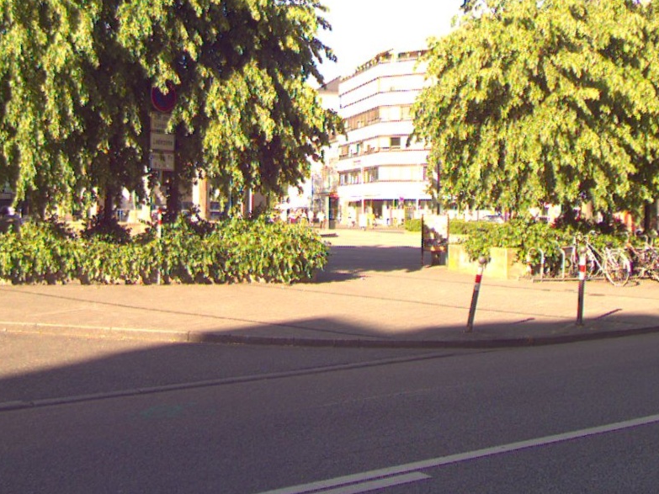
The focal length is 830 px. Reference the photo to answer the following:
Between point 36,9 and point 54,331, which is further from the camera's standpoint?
point 36,9

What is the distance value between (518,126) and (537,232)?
2.23m

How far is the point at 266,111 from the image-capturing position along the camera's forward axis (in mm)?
15743

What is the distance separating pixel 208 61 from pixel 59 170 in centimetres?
340

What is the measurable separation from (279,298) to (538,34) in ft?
29.5

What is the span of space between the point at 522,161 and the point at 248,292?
9.21m

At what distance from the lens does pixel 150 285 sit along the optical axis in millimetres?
14117

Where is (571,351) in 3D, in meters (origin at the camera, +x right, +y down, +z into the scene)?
(2.63, 1.10, 9.62)

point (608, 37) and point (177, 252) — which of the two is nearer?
point (177, 252)

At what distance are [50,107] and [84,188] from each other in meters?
1.48

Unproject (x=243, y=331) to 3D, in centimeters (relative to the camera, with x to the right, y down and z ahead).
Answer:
(-106, 98, 1004)

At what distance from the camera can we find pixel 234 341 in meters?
9.75

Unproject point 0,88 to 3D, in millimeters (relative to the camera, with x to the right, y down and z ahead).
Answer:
(-5749, -2641, 13811)

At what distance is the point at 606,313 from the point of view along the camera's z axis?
42.0 feet

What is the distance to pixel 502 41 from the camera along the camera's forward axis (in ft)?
60.7

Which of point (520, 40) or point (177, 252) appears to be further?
point (520, 40)

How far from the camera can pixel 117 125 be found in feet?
47.0

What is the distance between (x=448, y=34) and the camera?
19.7 m

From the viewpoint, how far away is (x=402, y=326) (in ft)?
34.7

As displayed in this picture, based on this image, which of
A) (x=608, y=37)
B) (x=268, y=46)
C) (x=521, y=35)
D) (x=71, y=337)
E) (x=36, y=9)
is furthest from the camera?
(x=608, y=37)

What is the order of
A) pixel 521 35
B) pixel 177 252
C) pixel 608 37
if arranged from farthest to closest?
pixel 608 37, pixel 521 35, pixel 177 252

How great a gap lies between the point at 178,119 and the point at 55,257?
137 inches

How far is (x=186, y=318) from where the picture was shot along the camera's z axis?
10556 millimetres
